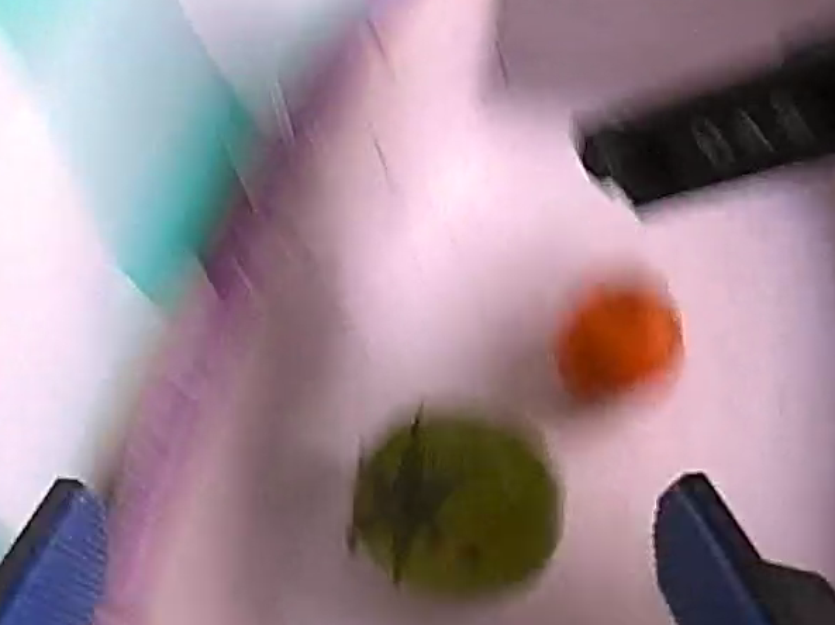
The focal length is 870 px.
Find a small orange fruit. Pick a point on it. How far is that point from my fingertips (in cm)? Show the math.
Where the fingertips would meet: at (384, 499), depth ≈ 13.1 cm
Small orange fruit: at (617, 342), depth ≈ 26.9 cm
Forward = object depth - fingertip depth = 26.9 - 13.1 = 13.8 cm
Right of the fingertips ≈ 7.4 cm
Down from the fingertips ≈ -1.3 cm
Straight-line distance = sqrt(forward^2 + right^2 + down^2) = sqrt(13.8^2 + 7.4^2 + (-1.3)^2) = 15.7 cm
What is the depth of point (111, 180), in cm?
14.9
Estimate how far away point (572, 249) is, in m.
0.33
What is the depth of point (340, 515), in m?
0.28
